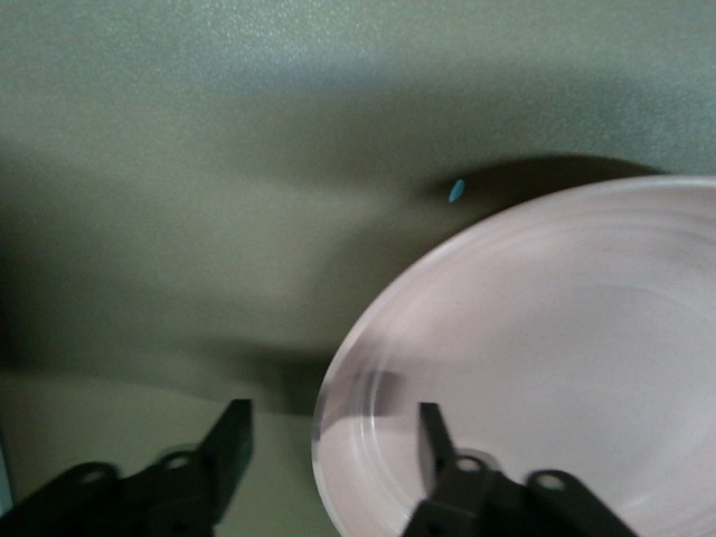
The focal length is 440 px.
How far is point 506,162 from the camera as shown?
0.439ft

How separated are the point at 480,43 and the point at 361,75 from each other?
34mm

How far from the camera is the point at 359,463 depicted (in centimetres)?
17.3

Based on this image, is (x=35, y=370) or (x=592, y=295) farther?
(x=35, y=370)

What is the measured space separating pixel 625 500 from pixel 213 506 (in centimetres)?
17.3

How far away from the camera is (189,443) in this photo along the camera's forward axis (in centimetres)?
18.8

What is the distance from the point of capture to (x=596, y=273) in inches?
5.72

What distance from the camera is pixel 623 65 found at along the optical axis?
0.120 meters

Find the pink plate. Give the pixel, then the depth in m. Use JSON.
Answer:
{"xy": [537, 358], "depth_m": 0.160}

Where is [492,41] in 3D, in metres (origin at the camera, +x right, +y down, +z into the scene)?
(0.037, -0.064, 0.120)

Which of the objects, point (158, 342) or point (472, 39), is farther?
point (158, 342)

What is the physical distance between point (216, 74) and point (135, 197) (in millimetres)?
50

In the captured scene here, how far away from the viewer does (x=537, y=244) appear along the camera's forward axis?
0.462ft

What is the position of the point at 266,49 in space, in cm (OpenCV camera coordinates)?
(-2.7, -6.4, 12.3)

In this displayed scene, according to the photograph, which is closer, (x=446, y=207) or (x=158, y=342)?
(x=446, y=207)

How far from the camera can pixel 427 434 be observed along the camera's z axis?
13.4 centimetres

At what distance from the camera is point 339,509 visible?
166 millimetres

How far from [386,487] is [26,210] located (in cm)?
17.2
